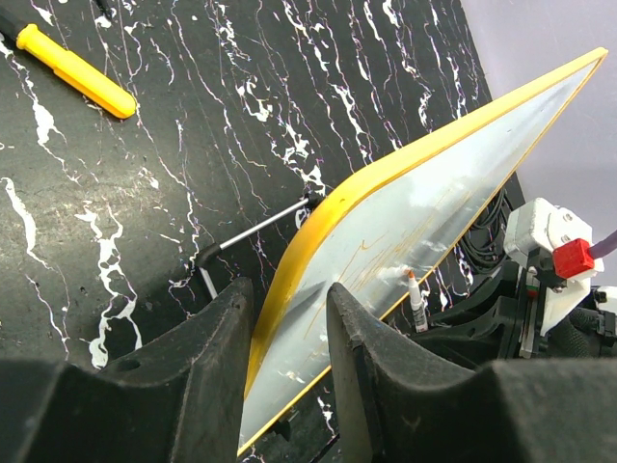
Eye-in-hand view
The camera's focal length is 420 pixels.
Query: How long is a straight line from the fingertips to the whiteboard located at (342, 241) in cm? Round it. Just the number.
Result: 3
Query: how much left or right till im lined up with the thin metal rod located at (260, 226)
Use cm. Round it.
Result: left: 3
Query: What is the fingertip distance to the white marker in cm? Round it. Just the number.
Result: 25
